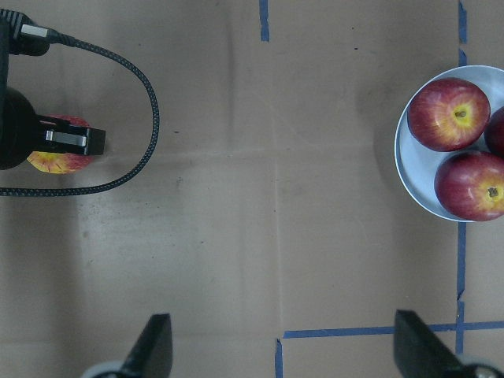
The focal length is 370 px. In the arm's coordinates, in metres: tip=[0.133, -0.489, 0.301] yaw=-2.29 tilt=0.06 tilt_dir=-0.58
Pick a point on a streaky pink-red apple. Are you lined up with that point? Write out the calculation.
Streaky pink-red apple: at (449, 113)
Going straight down, the gripper lands at: (267, 226)
Error right in the image ≈ 0.187 m
Error up in the image ≈ 0.122 m
Image right, in the arm's axes = (cos(yaw), sin(yaw)) = (cos(-2.29), sin(-2.29)) = (-0.659, -0.752)
Image up, in the arm's axes = (-sin(yaw), cos(yaw)) = (0.752, -0.659)
Move = error right × image right + error up × image up = 0.187 × (-0.659, -0.752) + 0.122 × (0.752, -0.659) = (-0.031, -0.221) m
Target = tip + move = (0.133, -0.489) + (-0.031, -0.221) = (0.102, -0.710) m
Distance to move = √((-0.031)² + (-0.221)²) = 0.223 m
Lined up (within 0.02 m)? 0.223 ≥ 0.02, so no
